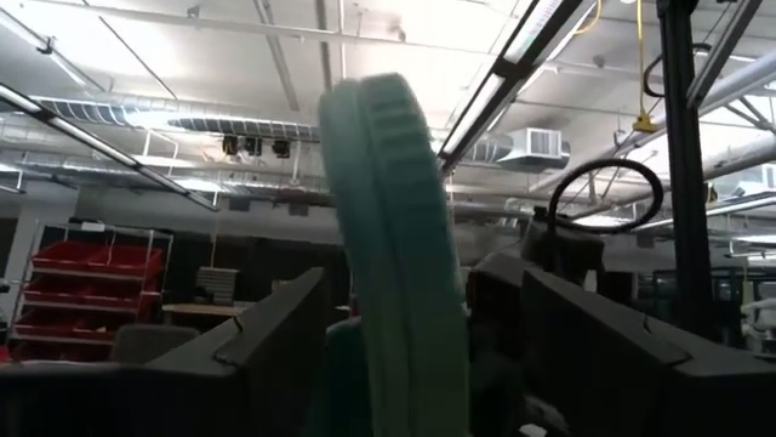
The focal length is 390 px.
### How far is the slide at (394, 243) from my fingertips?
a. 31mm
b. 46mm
a

